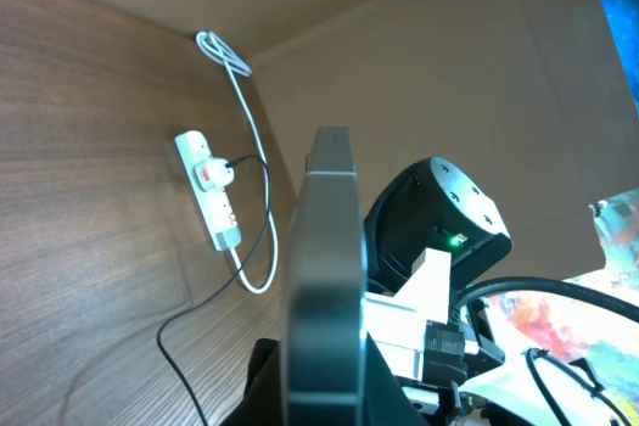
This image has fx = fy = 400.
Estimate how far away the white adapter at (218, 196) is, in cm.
66.3
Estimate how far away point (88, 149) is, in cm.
47.6
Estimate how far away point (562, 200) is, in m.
0.863
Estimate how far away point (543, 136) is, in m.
0.851
